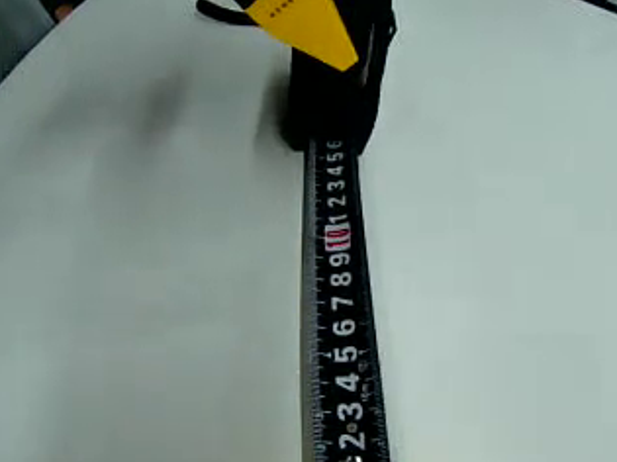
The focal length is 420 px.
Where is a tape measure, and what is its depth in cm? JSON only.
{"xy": [343, 363], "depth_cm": 13.3}
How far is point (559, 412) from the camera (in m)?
0.147
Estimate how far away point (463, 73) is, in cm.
27.1
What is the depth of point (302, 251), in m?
0.167
